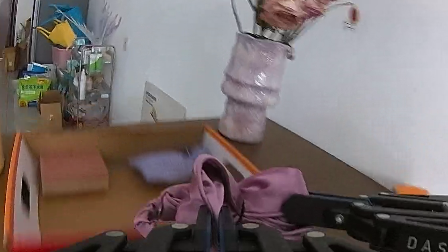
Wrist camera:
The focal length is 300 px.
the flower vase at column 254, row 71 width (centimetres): 12.9
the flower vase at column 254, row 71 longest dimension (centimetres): 23.6
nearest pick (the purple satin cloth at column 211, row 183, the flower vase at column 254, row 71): purple satin cloth
